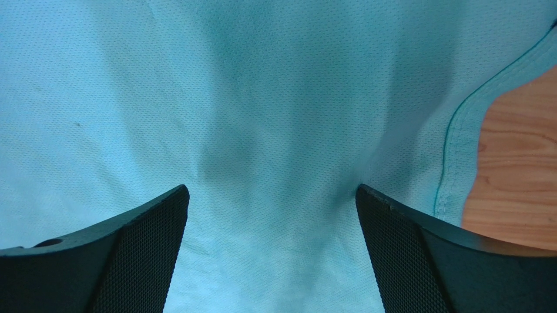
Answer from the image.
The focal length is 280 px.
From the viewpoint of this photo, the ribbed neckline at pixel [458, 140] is 13.2 cm away.
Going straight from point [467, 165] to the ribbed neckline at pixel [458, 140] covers 1.5 cm.
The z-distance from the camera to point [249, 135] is 14.6 cm.
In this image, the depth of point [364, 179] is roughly 14.8 cm.
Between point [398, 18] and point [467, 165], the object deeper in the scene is point [467, 165].
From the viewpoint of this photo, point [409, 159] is 14.0 cm away.
